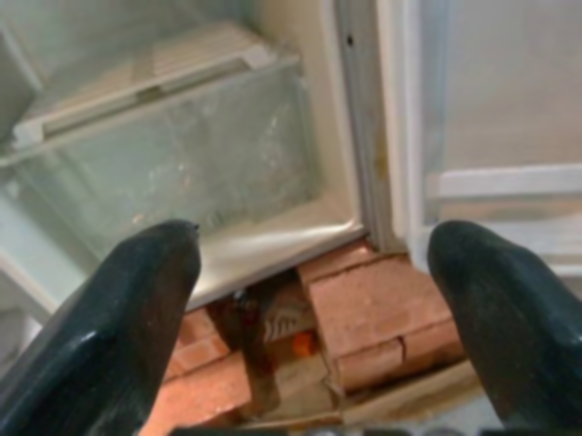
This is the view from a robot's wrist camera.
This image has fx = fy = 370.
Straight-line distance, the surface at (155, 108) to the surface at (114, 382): 16.4 inches.
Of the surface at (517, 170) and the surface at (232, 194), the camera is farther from the surface at (232, 194).
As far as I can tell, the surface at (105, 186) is 18.2 inches from the camera.
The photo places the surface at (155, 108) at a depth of 16.7 inches.
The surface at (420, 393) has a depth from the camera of 20.9 inches.
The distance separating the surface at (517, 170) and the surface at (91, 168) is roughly 17.8 inches.
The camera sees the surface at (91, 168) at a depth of 17.4 inches.
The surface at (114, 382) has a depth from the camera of 2.4 inches.
